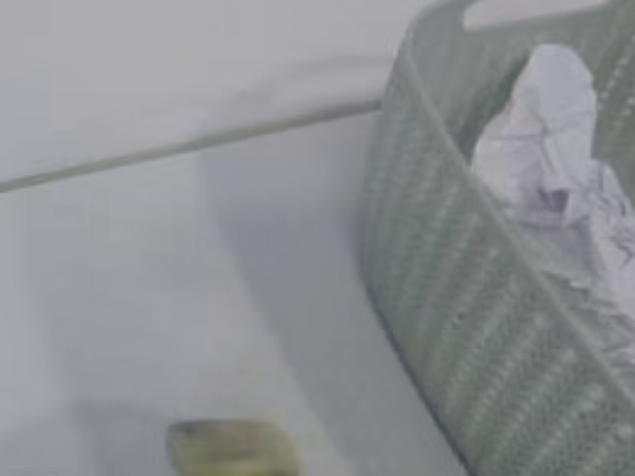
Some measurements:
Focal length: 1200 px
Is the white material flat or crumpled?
Crumpled
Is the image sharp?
No, it's blurry
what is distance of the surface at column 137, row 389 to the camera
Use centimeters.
About 35.9 centimeters
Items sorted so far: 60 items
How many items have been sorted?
60 items
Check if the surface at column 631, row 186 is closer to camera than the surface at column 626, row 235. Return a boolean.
False
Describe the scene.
A grey-green textured basket with a handle hole sits on a pale surface at the right, holding crumpled white material that looks like paper. A blurry yellowish-green object is partly visible at the bottom edge. Soft shadows fall across the surface, and a thin line runs between it and the white area behind.
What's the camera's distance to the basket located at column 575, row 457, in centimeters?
About 31.4 centimeters
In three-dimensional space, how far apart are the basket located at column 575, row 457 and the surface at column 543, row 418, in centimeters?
About 1.3 centimeters
